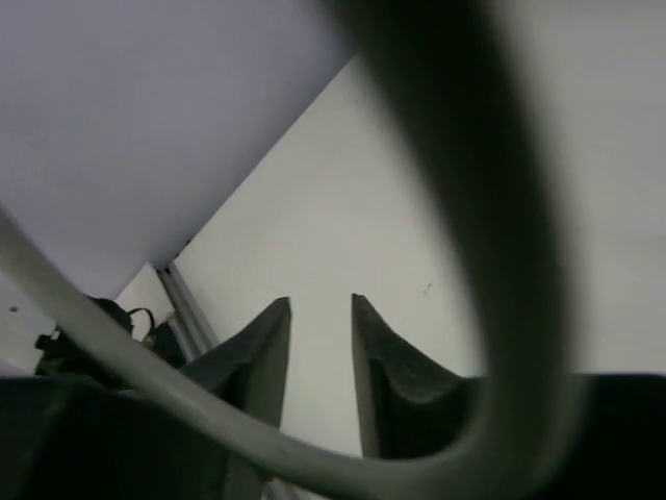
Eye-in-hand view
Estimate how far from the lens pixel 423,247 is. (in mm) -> Around 379 mm
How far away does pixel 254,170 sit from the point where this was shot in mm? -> Around 683 mm
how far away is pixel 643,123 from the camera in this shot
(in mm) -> Around 315 mm
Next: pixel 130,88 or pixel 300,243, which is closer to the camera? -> Pixel 300,243
